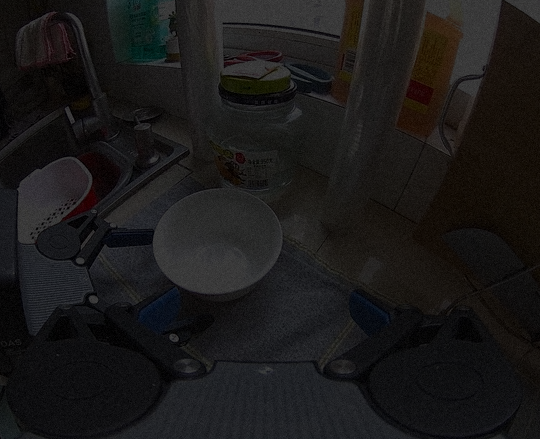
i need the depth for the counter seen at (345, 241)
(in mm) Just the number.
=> 288
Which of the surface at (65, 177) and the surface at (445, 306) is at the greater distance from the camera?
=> surface at (65, 177)
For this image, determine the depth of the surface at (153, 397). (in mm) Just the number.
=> 38
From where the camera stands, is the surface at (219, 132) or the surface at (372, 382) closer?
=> surface at (372, 382)
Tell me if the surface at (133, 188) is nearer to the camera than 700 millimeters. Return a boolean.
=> true
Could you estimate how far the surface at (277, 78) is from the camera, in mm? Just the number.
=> 225
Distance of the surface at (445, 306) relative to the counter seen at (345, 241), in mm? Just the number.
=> 140
